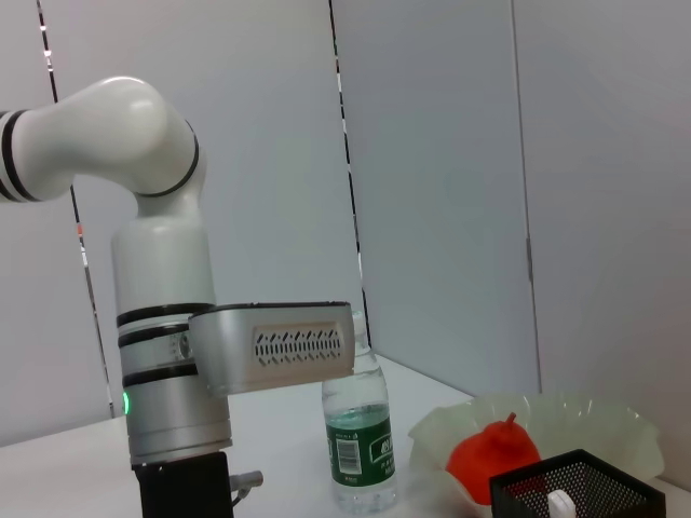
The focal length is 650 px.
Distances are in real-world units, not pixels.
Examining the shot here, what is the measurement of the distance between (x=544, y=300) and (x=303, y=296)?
0.441m

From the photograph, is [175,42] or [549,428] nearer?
[549,428]

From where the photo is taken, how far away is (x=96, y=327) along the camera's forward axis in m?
0.905

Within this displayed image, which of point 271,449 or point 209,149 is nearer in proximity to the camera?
point 271,449

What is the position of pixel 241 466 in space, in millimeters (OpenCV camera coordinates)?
(-122, 226, 720)

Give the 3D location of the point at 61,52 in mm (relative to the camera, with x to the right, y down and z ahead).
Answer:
(-376, -269, 853)

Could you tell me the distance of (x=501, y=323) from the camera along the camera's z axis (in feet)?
2.497

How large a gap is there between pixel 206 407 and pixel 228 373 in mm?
42

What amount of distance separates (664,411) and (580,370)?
0.096 meters

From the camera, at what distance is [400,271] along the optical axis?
0.954 meters

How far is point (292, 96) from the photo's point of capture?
992 mm

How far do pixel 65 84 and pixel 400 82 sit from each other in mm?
437

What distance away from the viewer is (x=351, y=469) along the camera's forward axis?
1.914 feet

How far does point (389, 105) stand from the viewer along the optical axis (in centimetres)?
90.4

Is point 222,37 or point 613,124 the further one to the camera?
point 222,37

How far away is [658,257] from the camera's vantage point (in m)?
0.556

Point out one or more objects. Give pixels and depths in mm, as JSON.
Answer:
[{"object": "bottle", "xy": [355, 436], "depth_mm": 578}]

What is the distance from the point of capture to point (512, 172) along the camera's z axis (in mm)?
702
